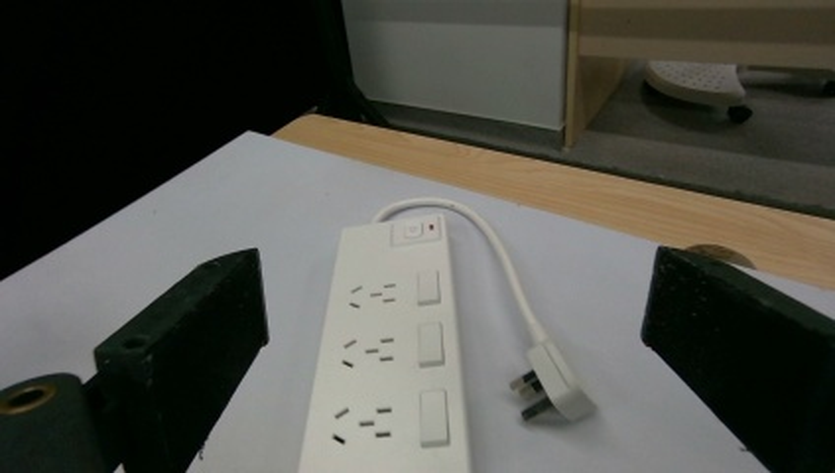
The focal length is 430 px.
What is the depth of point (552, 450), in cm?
21.9
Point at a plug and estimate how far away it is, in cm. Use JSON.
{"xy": [552, 379], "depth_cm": 21.4}
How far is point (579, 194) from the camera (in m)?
0.397
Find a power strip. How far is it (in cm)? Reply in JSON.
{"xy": [386, 416], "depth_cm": 22.2}
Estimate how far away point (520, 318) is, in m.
0.282
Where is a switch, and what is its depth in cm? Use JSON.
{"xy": [434, 399], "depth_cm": 22.5}
